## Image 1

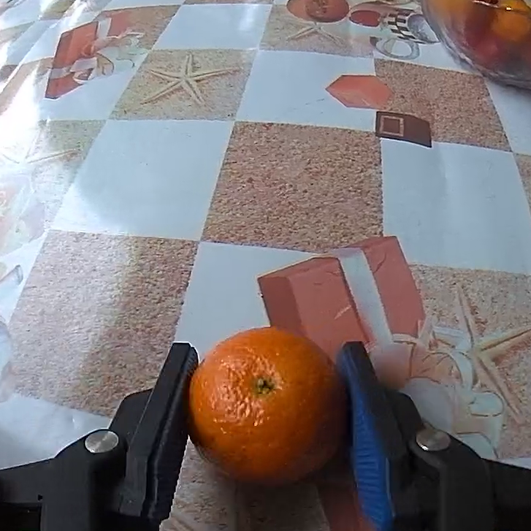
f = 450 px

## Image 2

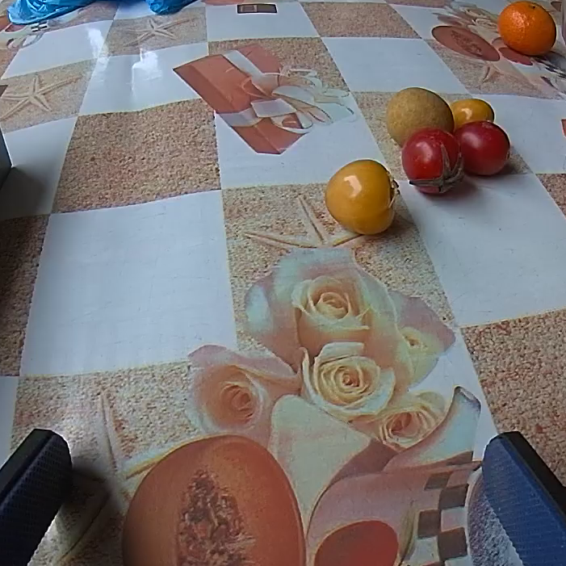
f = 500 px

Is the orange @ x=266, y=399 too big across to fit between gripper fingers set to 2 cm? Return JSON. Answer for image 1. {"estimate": true}
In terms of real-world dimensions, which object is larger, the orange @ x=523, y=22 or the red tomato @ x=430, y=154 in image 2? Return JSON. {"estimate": "orange"}
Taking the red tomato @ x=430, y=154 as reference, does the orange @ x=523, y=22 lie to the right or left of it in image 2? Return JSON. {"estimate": "right"}
